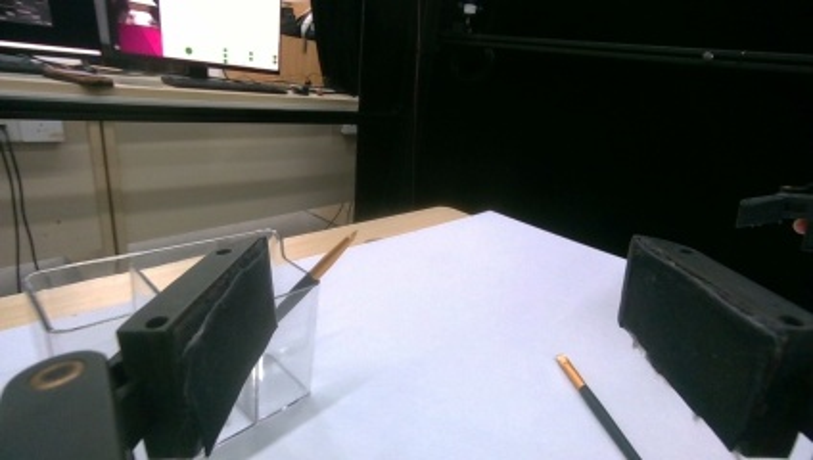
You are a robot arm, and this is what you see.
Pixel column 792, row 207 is 15 centimeters above the work surface.
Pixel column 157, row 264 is 10 centimeters above the work surface.
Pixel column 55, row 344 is 10 centimeters above the work surface.
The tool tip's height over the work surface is 17 centimeters.
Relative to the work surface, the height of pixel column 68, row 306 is 8 centimeters.
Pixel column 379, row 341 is 0 centimeters above the work surface.
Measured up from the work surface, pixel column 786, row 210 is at 14 centimeters.
